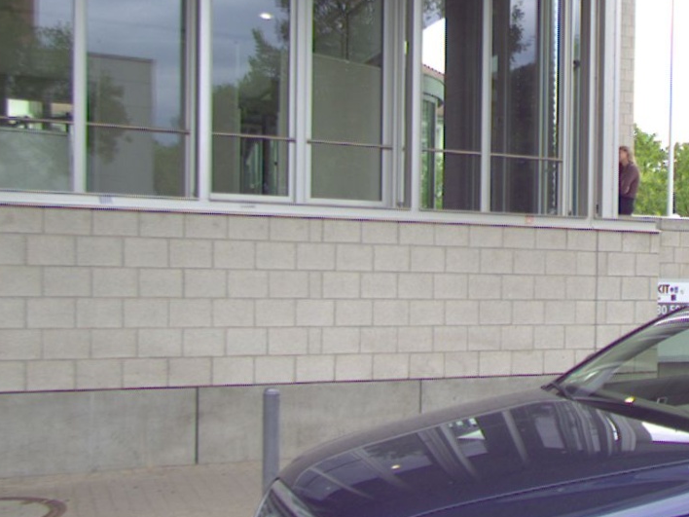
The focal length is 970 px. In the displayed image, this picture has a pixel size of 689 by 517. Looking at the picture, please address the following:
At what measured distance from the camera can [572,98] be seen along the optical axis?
8448mm

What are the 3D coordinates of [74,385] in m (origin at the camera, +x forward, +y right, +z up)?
(6.76, -1.77, -0.82)

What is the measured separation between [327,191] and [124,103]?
1815mm

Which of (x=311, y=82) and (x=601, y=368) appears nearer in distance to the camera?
(x=601, y=368)

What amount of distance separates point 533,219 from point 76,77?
11.7ft

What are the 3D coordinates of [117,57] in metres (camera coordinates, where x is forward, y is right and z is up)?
(8.49, -1.85, 1.61)

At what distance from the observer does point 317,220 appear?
729 centimetres

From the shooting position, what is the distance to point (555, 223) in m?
7.85

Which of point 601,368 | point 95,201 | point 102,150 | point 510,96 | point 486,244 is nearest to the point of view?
point 601,368

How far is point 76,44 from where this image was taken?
23.8 ft

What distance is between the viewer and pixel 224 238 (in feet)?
23.1

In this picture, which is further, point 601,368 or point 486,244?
point 486,244

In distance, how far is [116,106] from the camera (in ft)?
27.9

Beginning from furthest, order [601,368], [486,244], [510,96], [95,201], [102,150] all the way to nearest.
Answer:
1. [510,96]
2. [102,150]
3. [486,244]
4. [95,201]
5. [601,368]

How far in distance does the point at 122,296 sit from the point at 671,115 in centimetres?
2069

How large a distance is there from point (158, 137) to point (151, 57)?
651mm

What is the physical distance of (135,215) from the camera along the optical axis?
6.89 meters

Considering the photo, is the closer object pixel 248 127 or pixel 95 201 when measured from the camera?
pixel 95 201

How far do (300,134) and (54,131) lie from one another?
74.8 inches

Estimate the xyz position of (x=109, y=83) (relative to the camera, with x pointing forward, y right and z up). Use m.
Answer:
(8.53, -1.92, 1.41)

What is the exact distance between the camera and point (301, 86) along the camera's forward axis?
7.70 m

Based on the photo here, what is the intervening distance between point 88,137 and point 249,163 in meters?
1.19

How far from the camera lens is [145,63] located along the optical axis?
8469 mm
